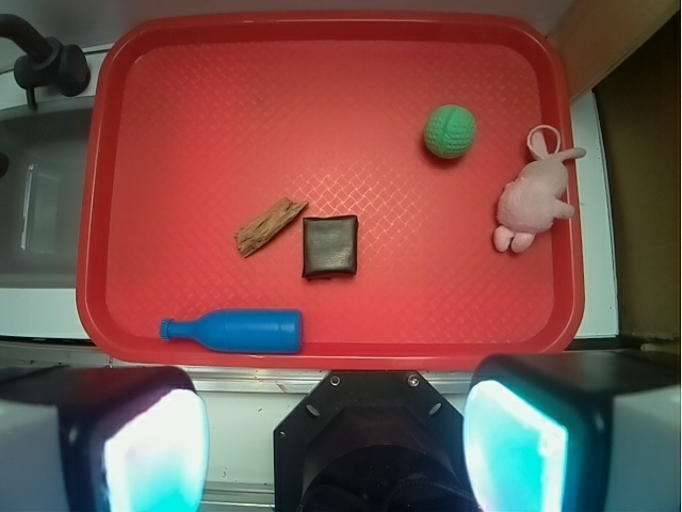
Q: Estimate how far from the lens the spot at pixel (415, 366) is. Use centimeters. Roughly is fine. Format: JSON
A: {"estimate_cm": 27}
Q: Compute the depth of the spot at pixel (268, 494) in camera coordinates. Use centimeters. Roughly is fine. Format: JSON
A: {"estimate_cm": 28}
Q: At which pixel can you see the tray, and how far away, in centimeters? Format: JSON
A: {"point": [191, 128], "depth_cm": 31}
